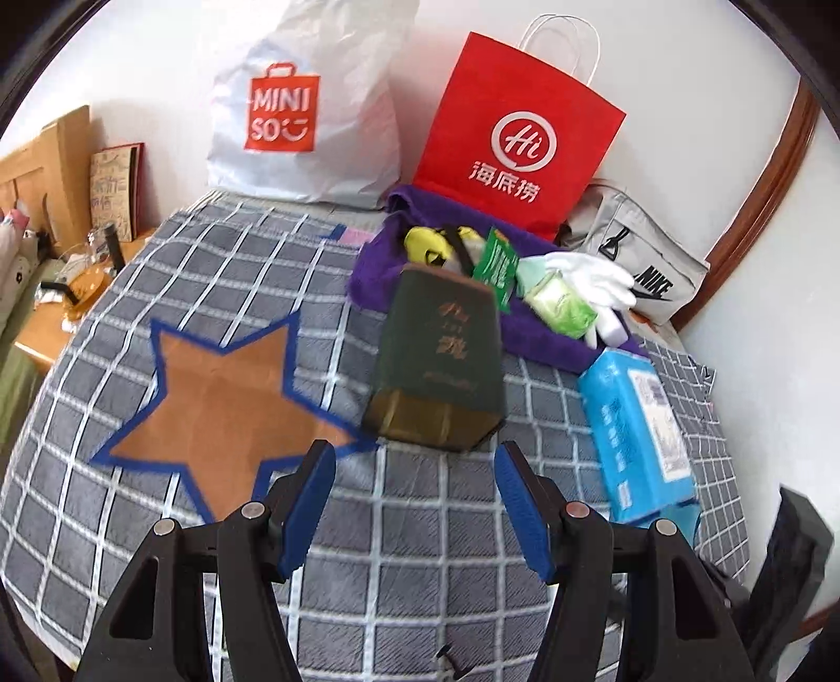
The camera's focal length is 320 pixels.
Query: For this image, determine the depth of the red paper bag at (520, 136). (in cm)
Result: 31.3 cm.
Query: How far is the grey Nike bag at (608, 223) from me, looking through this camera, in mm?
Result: 408 mm.
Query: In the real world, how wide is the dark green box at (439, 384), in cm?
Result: 7.7 cm.
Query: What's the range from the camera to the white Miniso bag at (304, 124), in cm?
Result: 24.3 cm.
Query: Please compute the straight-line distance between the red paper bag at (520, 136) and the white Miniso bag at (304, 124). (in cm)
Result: 25.6 cm.
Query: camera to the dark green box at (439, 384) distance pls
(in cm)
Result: 17.6 cm.
